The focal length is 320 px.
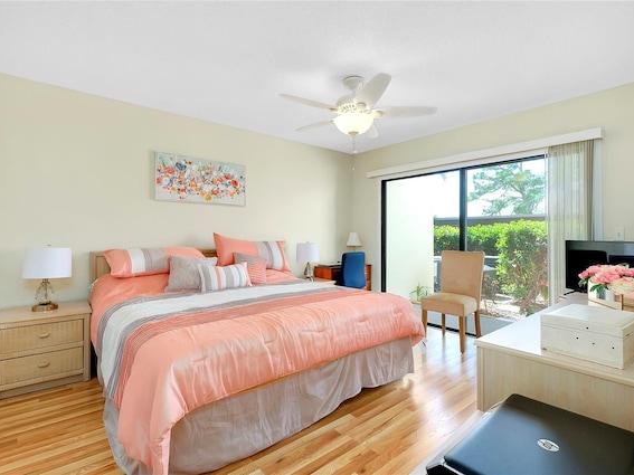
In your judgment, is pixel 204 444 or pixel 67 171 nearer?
pixel 204 444

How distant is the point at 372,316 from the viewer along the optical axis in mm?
2329

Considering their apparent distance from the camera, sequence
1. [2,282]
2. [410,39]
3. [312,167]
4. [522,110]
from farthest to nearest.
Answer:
[312,167]
[522,110]
[2,282]
[410,39]

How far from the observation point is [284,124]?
150 inches

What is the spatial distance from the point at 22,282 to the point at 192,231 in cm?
147

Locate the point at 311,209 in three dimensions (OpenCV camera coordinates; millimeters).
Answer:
(-83, -410, 4712)

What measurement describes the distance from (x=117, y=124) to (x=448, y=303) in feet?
12.3

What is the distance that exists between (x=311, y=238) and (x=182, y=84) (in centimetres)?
258

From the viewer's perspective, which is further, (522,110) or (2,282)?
(522,110)

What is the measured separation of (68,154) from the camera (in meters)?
2.93

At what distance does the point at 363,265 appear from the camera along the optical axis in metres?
4.21

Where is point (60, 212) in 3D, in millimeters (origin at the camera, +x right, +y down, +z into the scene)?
(-2285, -219, 2887)

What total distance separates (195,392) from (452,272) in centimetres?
303

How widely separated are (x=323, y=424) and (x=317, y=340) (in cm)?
57

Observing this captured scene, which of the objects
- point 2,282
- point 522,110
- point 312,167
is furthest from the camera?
point 312,167

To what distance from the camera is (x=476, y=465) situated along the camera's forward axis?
2.71 ft

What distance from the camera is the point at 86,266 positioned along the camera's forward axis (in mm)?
3001

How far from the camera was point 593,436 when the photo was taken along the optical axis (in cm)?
91

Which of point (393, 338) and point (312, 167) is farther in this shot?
point (312, 167)

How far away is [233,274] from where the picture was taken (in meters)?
2.98

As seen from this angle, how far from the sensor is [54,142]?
2863 millimetres

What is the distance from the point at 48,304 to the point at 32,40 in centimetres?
194

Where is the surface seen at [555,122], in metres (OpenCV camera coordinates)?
(2.32, -1.12, 3.11)
